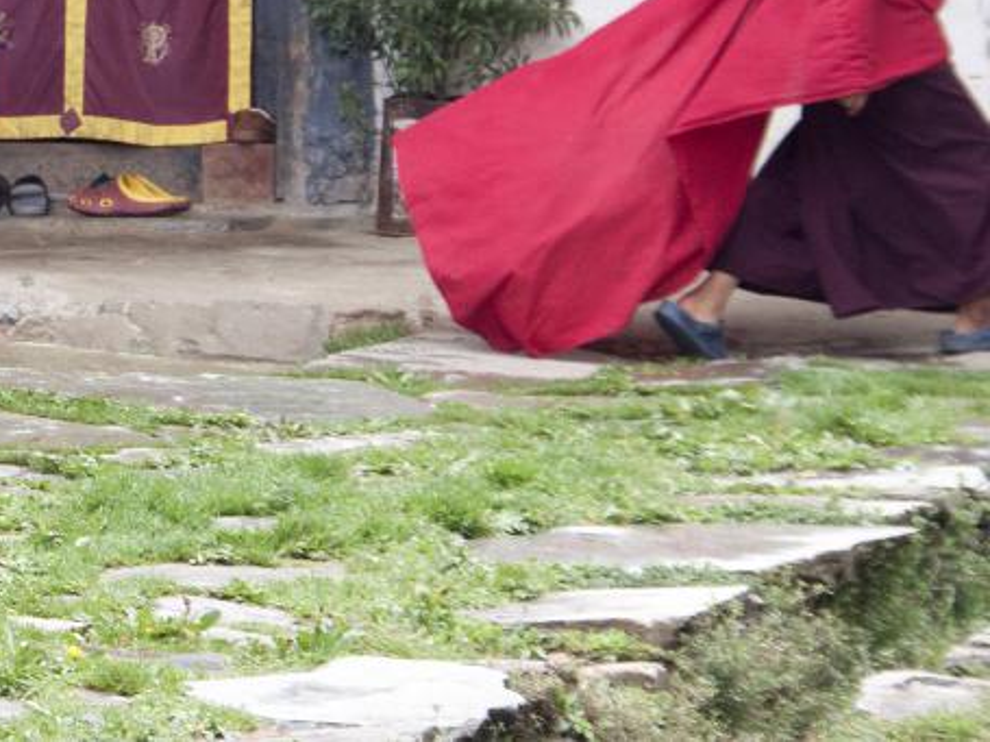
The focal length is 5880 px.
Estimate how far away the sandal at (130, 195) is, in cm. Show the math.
Opposite edges: (67, 201), (190, 201)
True size ≈ 39.1 cm
Apparent size = 190 − 67 = 123 px
Depth = focal length × true size ÷ apparent size = 5880 × 39.1 ÷ 123 = 1869.2 cm
